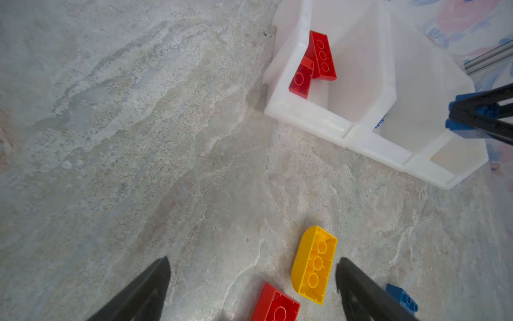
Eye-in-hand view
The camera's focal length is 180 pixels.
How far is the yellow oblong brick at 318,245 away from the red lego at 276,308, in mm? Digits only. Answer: 70
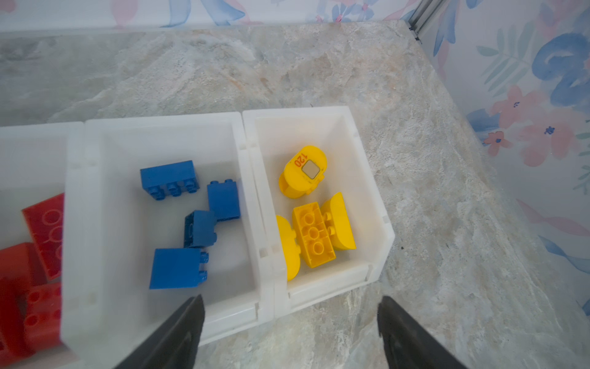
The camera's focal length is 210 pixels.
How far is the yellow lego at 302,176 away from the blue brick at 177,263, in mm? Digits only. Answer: 151
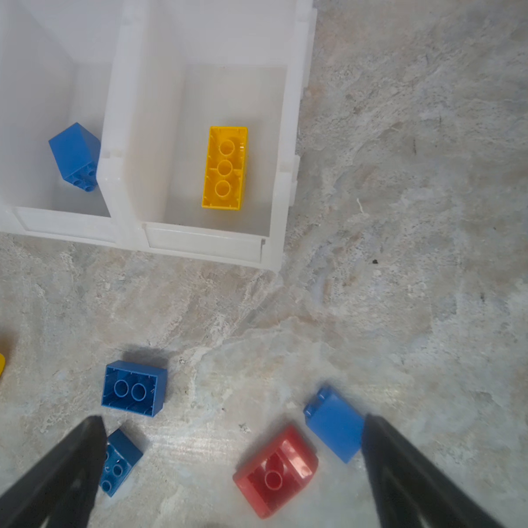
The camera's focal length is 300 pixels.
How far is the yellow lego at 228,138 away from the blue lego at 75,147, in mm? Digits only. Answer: 132
